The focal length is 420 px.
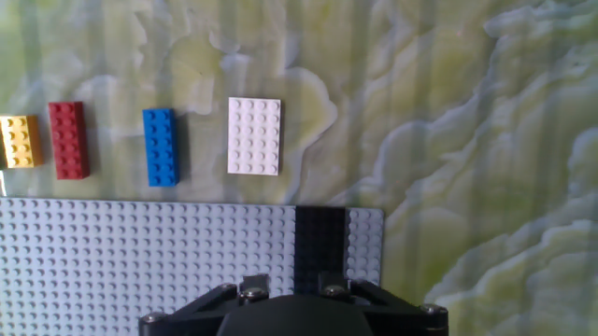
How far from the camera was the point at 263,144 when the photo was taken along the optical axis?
0.26 meters

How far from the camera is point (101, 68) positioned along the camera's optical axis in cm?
26.0

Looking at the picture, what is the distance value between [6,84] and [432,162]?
27.1 centimetres

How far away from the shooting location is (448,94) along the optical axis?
0.26 meters

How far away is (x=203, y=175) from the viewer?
272 millimetres

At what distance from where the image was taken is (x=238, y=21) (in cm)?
25.5

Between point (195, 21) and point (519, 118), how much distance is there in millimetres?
208

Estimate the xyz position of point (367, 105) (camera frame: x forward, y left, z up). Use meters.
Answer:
(0.263, -0.041, 0.037)

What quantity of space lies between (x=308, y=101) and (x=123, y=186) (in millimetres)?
131

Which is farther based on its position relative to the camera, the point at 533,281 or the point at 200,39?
the point at 533,281

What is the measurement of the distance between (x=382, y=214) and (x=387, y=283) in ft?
0.16

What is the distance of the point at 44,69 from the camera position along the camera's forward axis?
26.0 centimetres

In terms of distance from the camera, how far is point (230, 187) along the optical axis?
274 millimetres

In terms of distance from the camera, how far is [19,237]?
27.7 cm

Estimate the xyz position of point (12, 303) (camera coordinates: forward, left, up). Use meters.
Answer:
(0.287, 0.197, -0.095)

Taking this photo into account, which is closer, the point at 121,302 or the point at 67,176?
the point at 67,176

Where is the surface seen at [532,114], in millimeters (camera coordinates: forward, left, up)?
(264, -143, 31)

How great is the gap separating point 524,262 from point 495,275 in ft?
0.07

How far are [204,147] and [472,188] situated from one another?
0.572 feet

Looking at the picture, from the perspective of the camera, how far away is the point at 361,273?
0.28 meters
